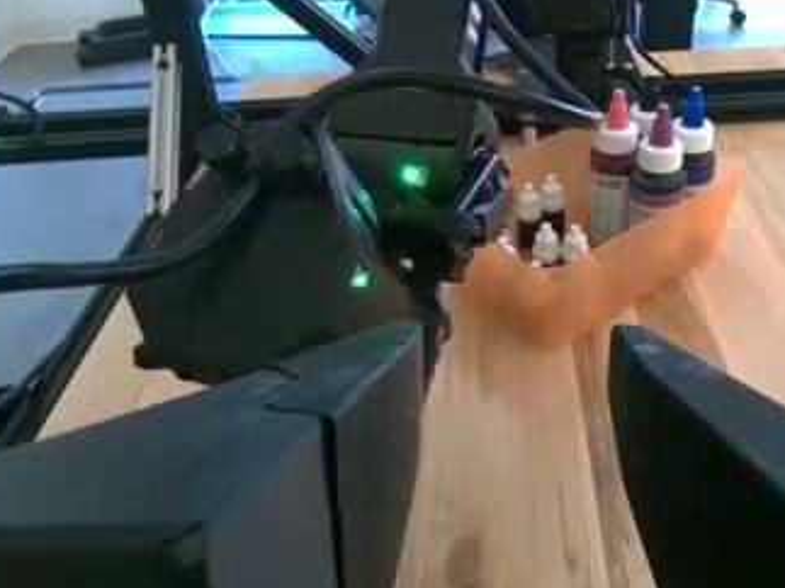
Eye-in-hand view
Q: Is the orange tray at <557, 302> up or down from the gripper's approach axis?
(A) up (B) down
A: B
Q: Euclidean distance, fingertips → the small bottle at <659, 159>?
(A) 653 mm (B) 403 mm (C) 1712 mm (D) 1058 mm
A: B
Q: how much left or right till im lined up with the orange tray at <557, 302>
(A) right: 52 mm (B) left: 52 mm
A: A
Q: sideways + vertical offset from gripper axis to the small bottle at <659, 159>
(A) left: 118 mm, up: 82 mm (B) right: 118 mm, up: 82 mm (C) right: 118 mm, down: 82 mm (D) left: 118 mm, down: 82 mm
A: C
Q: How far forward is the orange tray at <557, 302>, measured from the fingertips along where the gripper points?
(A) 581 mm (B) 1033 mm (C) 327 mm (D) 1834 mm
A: C
